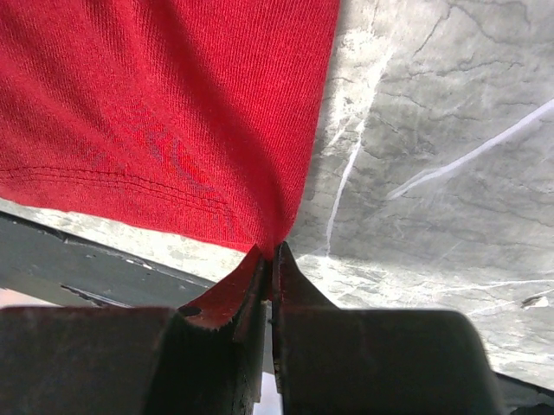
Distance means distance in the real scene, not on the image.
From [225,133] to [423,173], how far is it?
62mm

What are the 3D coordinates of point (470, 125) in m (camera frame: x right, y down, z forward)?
(0.050, -0.021, 0.090)

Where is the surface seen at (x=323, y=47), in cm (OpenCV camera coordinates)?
(1.0, -3.8, 8.3)

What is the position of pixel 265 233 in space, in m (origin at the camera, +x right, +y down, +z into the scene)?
(-0.007, 0.010, 0.129)

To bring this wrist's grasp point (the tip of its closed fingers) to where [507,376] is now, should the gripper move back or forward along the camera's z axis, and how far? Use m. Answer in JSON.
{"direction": "forward", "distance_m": 0.043}

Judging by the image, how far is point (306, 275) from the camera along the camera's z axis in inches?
6.49

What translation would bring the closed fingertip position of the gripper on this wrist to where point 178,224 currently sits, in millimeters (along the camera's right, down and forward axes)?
(-41, -10, 1)

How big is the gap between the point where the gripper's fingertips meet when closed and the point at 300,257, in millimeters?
15

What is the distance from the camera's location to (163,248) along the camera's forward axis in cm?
18.1

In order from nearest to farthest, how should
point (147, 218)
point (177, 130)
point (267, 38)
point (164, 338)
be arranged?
1. point (164, 338)
2. point (267, 38)
3. point (177, 130)
4. point (147, 218)

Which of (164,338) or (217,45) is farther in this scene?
(217,45)

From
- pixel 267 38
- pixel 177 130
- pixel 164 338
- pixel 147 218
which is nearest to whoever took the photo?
pixel 164 338

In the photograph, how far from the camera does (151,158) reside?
12.4cm

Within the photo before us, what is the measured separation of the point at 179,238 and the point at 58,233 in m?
0.088

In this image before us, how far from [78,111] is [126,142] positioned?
18 mm

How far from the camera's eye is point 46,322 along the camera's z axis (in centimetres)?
3.3

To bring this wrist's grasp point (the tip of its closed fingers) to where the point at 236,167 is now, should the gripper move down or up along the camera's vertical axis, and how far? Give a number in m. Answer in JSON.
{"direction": "up", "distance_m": 0.031}

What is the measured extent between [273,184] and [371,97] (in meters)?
0.044

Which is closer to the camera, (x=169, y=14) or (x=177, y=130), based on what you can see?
(x=169, y=14)

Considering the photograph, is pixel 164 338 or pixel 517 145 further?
pixel 517 145

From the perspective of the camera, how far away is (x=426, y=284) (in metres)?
0.146

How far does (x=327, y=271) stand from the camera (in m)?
0.158

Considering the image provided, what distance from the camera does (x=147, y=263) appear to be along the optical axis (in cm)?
19.9

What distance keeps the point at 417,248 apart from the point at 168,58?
10.7 cm

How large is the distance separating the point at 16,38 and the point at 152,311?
11.3cm

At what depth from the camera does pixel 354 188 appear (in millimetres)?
116

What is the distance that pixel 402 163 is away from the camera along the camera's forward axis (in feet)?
0.342
